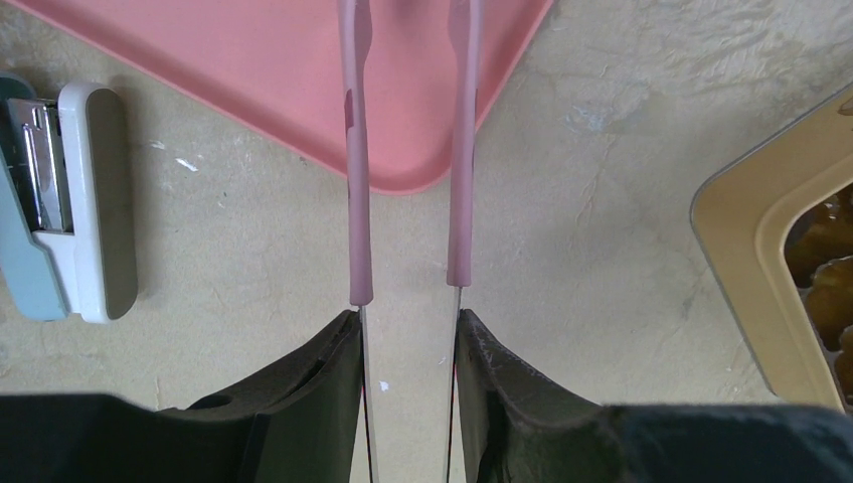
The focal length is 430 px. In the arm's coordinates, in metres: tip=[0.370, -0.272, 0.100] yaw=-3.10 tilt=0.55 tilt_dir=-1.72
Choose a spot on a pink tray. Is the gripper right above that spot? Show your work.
Pink tray: at (246, 54)
Going straight down, the gripper lands at: (399, 249)
Offset right in the picture ≈ -0.064 m
Offset up in the picture ≈ 0.092 m
Picture right, in the arm's axes = (cos(yaw), sin(yaw)) = (cos(-3.10), sin(-3.10)) = (-0.999, -0.042)
Picture up, in the arm's axes = (-sin(yaw), cos(yaw)) = (0.042, -0.999)
Move = offset right × picture right + offset up × picture up = -0.064 × (-0.999, -0.042) + 0.092 × (0.042, -0.999) = (0.068, -0.089) m
New position = tip + move = (0.370, -0.272) + (0.068, -0.089) = (0.438, -0.361) m
Distance to move = √(0.068² + (-0.089)²) = 0.112 m
Lined up (within 0.02 m)? 0.112 ≥ 0.02, so no
